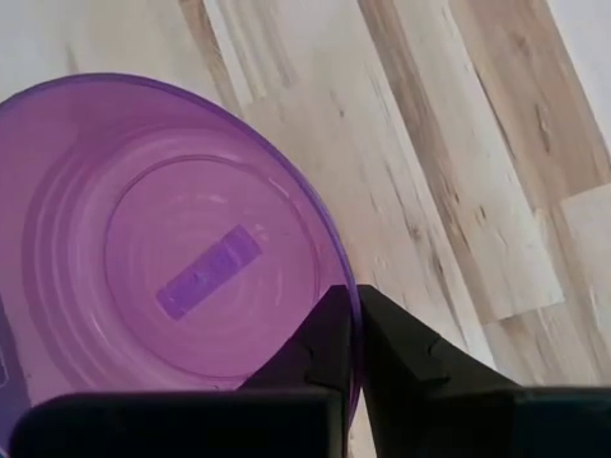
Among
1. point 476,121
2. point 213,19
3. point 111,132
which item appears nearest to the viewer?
point 111,132

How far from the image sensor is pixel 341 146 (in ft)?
0.791

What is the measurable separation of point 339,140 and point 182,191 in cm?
12.9

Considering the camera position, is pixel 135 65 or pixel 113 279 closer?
pixel 113 279

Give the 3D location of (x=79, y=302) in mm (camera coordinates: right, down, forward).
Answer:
(-76, 25, 141)

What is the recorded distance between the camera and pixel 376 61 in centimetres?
23.5

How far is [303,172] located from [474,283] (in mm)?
115

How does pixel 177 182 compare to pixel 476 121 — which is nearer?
pixel 177 182

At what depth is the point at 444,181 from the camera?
22.5cm

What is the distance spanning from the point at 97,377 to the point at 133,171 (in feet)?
0.229

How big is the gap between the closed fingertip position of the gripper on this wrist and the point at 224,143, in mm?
61

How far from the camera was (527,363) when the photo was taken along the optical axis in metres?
0.214

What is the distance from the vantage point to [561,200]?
0.685ft

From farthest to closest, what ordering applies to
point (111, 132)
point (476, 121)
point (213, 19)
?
point (213, 19) → point (476, 121) → point (111, 132)

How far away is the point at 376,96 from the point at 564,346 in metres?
0.169

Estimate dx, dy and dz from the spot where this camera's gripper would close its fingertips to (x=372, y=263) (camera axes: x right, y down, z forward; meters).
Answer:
(0.024, 0.001, 0.128)

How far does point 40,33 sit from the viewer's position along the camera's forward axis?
30.2 cm

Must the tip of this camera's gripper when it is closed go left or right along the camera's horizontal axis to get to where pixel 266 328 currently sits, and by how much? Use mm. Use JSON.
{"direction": "left", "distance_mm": 27}

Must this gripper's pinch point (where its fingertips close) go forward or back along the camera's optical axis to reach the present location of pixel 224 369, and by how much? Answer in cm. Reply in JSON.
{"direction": "forward", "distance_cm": 3.2}

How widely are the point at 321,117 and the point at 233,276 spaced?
0.455 feet

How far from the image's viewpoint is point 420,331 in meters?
0.076

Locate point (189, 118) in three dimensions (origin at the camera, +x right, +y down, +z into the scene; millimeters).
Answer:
(-34, -32, 120)

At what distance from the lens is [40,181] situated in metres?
0.126

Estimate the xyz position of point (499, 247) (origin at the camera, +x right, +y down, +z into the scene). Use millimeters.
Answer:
(104, 10, 217)

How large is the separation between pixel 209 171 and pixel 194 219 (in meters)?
0.017

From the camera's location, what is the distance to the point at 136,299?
0.144 metres

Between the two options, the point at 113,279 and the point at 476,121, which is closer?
the point at 113,279
